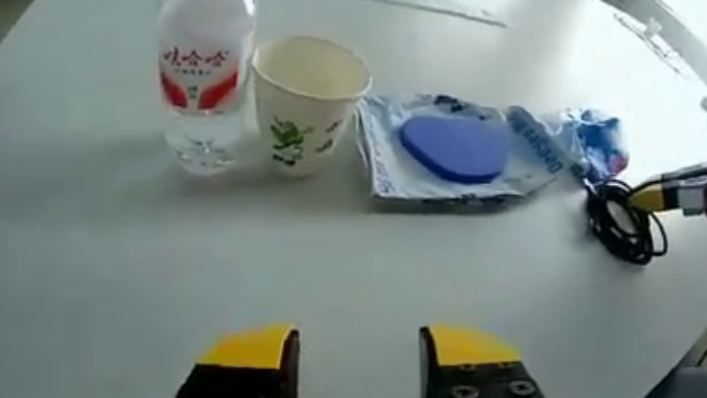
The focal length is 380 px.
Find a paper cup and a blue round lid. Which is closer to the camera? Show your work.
Paper cup: pixel (309, 79), depth ~ 25.6 cm
Blue round lid: pixel (460, 148), depth ~ 32.2 cm
Compare the depths: 25.6 < 32.2
Closer: paper cup
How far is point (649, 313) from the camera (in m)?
0.267
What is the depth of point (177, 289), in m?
0.190
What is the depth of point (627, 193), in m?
0.350
